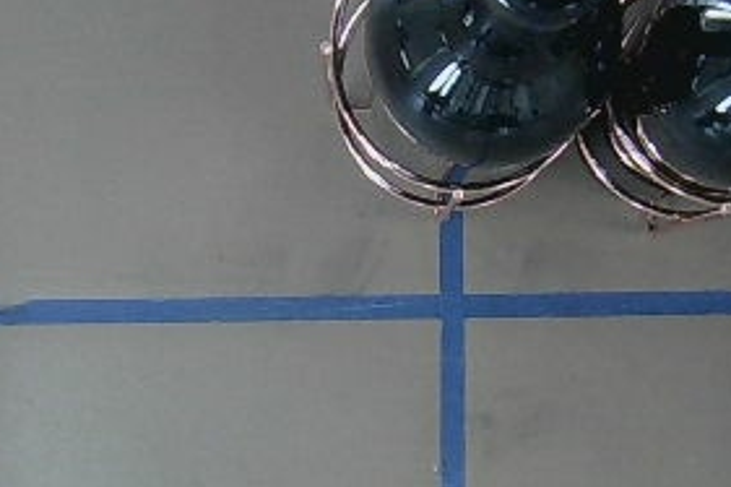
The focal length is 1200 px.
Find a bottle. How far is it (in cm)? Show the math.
Position in the image: (479, 84)
Edge pixels: (368, 20), (617, 20)
Size in pixels = 617 - 368 = 249 px
True size: about 6.8 cm
Distance = focal length * true size / size in pixels = 1200 * 6.8 / 249 = 32.8 cm
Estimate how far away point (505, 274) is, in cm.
48.9
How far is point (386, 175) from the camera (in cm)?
48.6
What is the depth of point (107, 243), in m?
0.49
